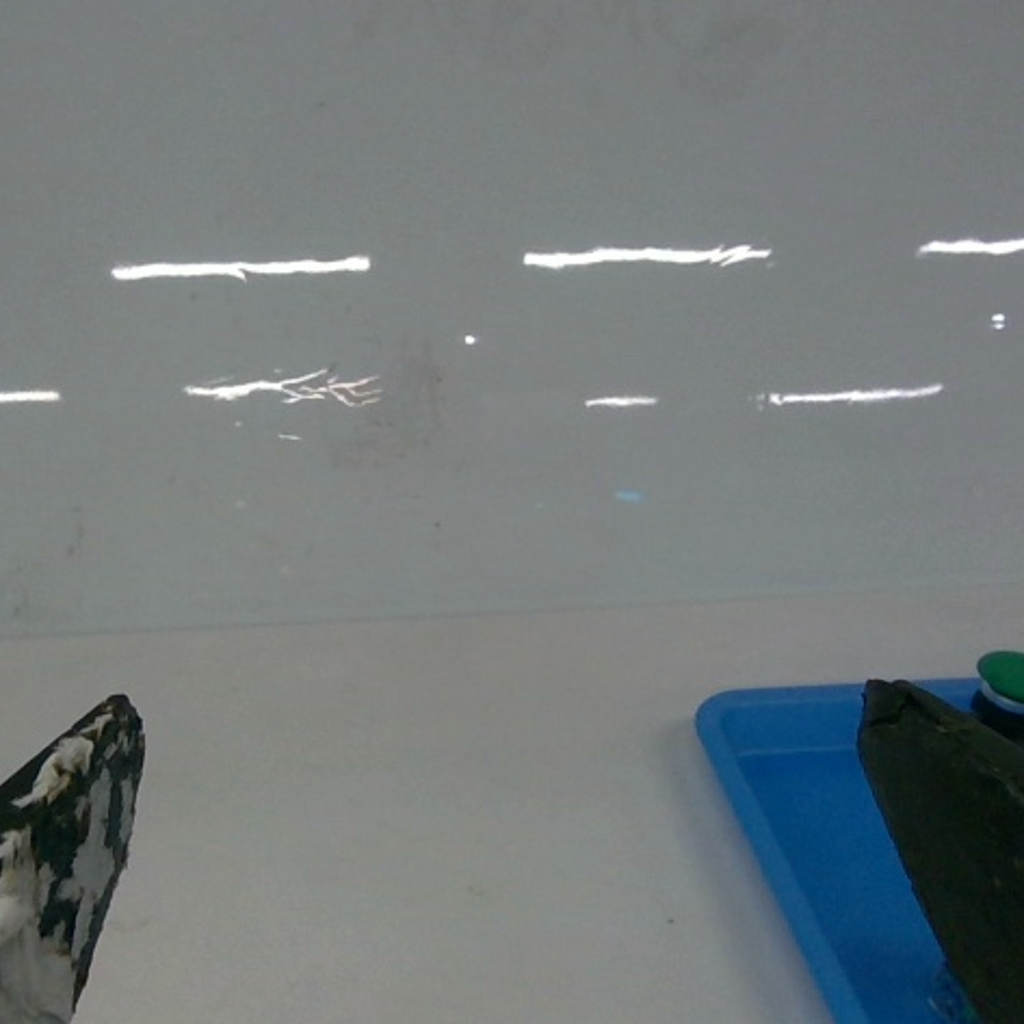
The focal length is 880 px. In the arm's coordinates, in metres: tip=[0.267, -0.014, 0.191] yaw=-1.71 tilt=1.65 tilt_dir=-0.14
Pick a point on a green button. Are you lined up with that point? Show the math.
Green button: at (1020, 683)
Spot straight below the gripper: below the image
Gap right in the image ≈ 0.277 m
Gap up in the image ≈ 0.277 m
Image right, in the arm's axes = (cos(yaw), sin(yaw)) = (cos(-1.71), sin(-1.71)) = (-0.139, -0.990)
Image up, in the arm's axes = (-sin(yaw), cos(yaw)) = (0.990, -0.139)
Move = gap right · image right + gap up · image up = 0.277 · (-0.139, -0.990) + 0.277 · (0.990, -0.139) = (0.236, -0.313) m
Goal = tip + move = (0.267, -0.014) + (0.236, -0.313) = (0.503, -0.327) m
Length of the move = √(0.236² + (-0.313)²) = 0.392 m
Lined up (within 0.02 m)? 0.392 ≥ 0.02, so no
